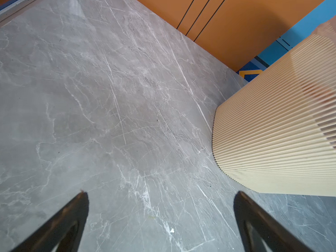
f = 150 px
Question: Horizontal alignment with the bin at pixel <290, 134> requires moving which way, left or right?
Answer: Right, judging by the image.

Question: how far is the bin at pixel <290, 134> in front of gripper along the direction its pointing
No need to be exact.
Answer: Approximately 12 cm.

